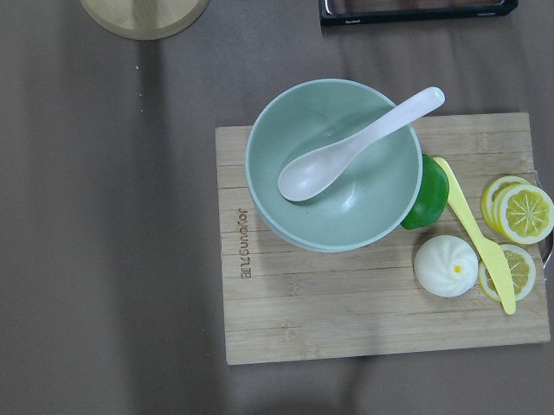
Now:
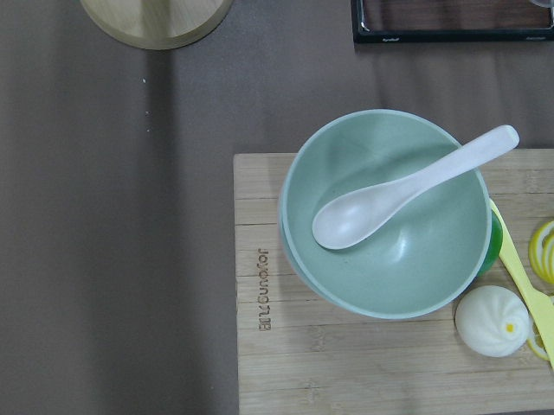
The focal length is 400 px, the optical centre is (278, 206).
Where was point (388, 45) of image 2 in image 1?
[351, 26]
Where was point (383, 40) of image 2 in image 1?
[346, 22]
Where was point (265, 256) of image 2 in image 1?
[244, 214]
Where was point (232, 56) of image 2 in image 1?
[212, 43]
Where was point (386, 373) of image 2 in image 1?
[353, 314]
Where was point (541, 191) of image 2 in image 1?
[492, 151]
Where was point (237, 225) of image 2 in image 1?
[220, 188]
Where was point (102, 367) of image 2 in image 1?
[109, 312]
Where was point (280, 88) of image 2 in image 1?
[256, 69]
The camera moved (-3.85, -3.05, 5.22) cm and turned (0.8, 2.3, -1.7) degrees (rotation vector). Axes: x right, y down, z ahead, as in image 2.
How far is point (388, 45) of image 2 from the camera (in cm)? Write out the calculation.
In image 1: (351, 26)
Lens distortion: small
Corrected for the turn = (351, 26) rotated by (-0.8, -2.3, 1.7) degrees = (339, 36)
Parallax in x = 339 - 388 = -49 px
Pixels from centre = 339 - 278 = 61 px
Depth = (focal length · move right - pixels from centre · move ahead) / parallax = (400 · (-3.85) - 61 · 5.22) / (-49) = (-1540 - 318.42) / (-49) = -1858.42 / (-49) = 37.9 cm
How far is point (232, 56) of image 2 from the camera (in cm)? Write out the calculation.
In image 1: (212, 43)
Lens distortion: small
Corrected for the turn = (212, 43) rotated by (-0.8, -2.3, 1.7) degrees = (201, 46)
Parallax in x = 201 - 232 = -31 px
Pixels from centre = 201 - 278 = -77 px
Depth = (focal length · move right - pixels from centre · move ahead) / parallax = (400 · (-3.85) - (-77) · 5.22) / (-31) = (-1540 - (-401.94)) / (-31) = -1138.06 / (-31) = 36.7 cm
